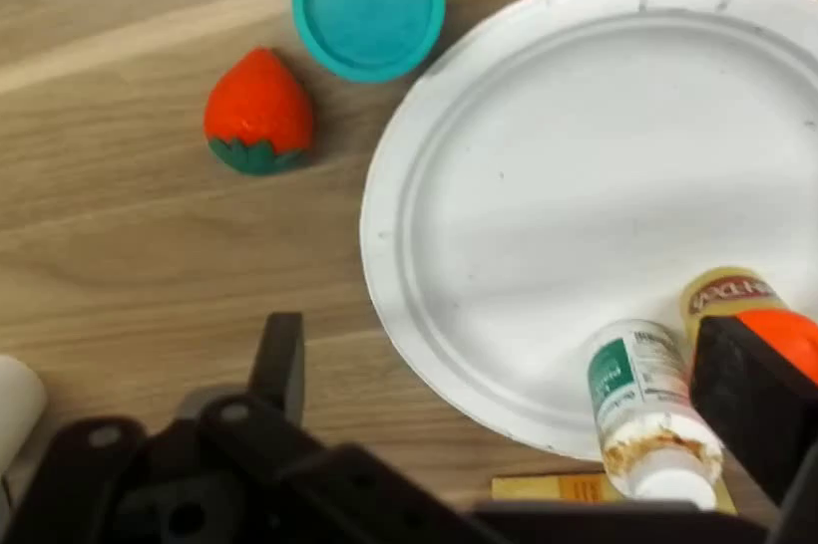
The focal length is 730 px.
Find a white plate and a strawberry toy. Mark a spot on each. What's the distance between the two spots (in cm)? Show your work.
White plate: at (619, 125), depth ≈ 29.3 cm
Strawberry toy: at (260, 110), depth ≈ 27.5 cm
Gap across the image ≈ 14.1 cm
Depth gap = 29.3 - 27.5 = 1.8 cm
Straight-line distance = sqrt(gap across the image^2 + depth gap^2) = sqrt(14.1^2 + 1.8^2) = 14.2 cm
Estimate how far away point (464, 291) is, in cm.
33.7
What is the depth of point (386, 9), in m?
0.238
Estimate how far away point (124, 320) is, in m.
0.380
